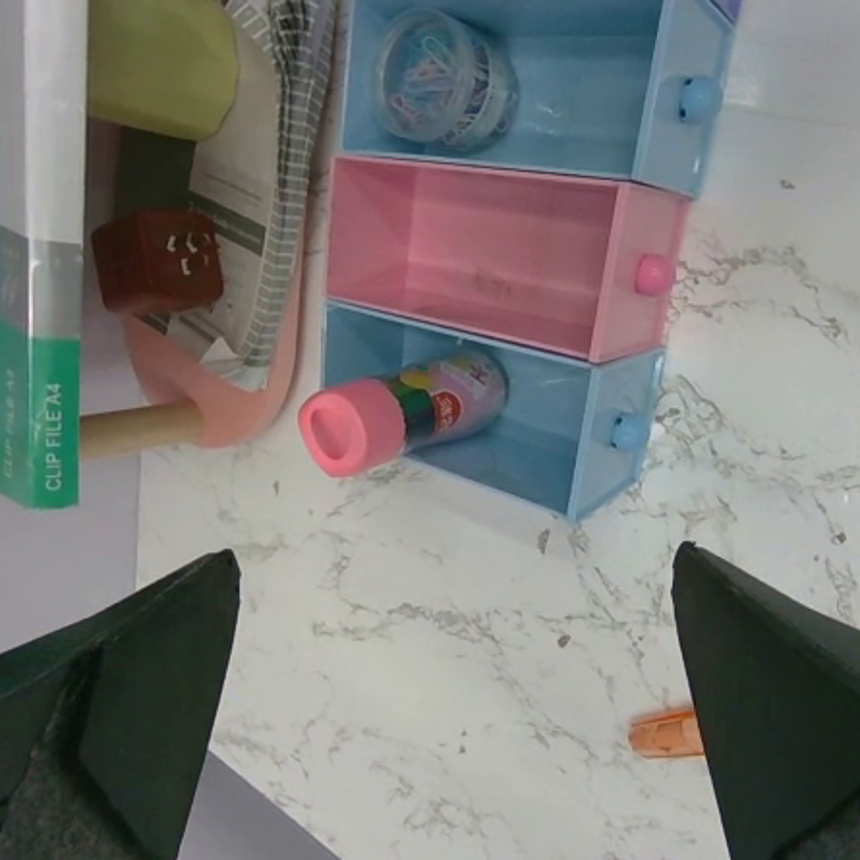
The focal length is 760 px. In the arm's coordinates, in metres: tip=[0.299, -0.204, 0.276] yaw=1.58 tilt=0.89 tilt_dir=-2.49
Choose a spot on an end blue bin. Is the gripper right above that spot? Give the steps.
End blue bin: pixel (596, 433)
Where the gripper would land: (793, 412)
Gap right in the picture ≈ -0.066 m
Gap up in the picture ≈ -0.006 m
Picture right, in the arm's axes = (cos(yaw), sin(yaw)) = (cos(1.58), sin(1.58)) = (-0.009, 1.000)
Picture up, in the arm's axes = (-sin(yaw), cos(yaw)) = (-1.000, -0.009)
Move = gap right × picture right + gap up × picture up = -0.066 × (-0.009, 1.000) + (-0.006) × (-1.000, -0.009) = (0.007, -0.066) m
New position = tip + move = (0.299, -0.204) + (0.007, -0.066) = (0.306, -0.270) m
Length of the move = √(0.007² + (-0.066)²) = 0.066 m
Lined up (within 0.02 m)? 0.066 ≥ 0.02, so no
